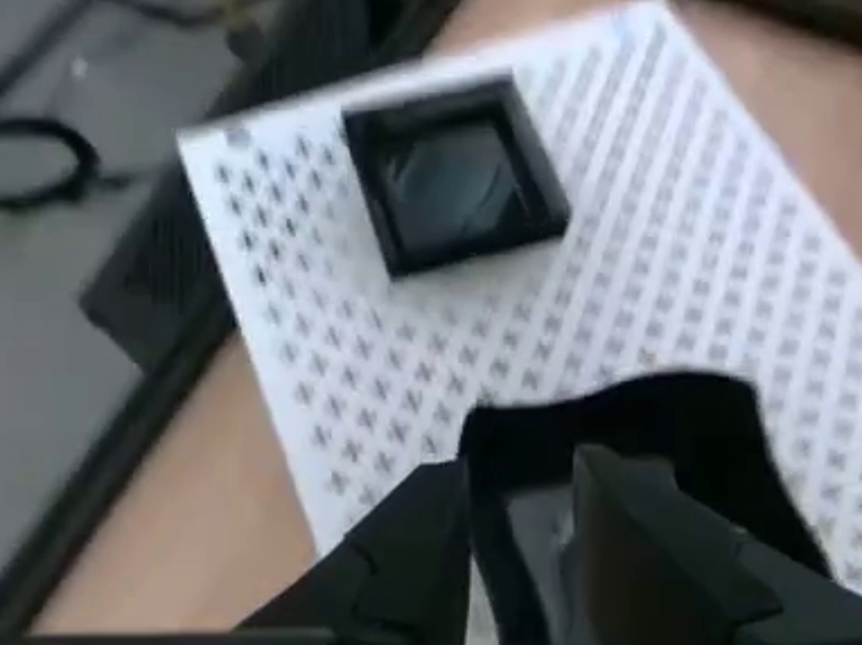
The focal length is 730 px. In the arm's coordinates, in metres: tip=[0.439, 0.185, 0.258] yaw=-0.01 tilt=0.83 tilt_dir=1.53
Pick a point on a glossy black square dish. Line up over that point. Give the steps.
Glossy black square dish: at (452, 165)
Spot straight below the gripper: (468, 597)
Error right in the picture ≈ -0.004 m
Error up in the picture ≈ 0.140 m
Picture right, in the arm's axes = (cos(yaw), sin(yaw)) = (cos(-0.01), sin(-0.01)) = (1.000, -0.010)
Picture up, in the arm's axes = (-sin(yaw), cos(yaw)) = (0.010, 1.000)
Move = error right * picture right + error up * picture up = -0.004 * (1.000, -0.010) + 0.140 * (0.010, 1.000) = (-0.003, 0.140) m
Goal = tip + move = (0.439, 0.185) + (-0.003, 0.140) = (0.436, 0.325) m
Length of the move = sqrt((-0.003)^2 + 0.140^2) = 0.140 m
Lined up before the move (within 0.02 m)? 0.140 >= 0.02, so no
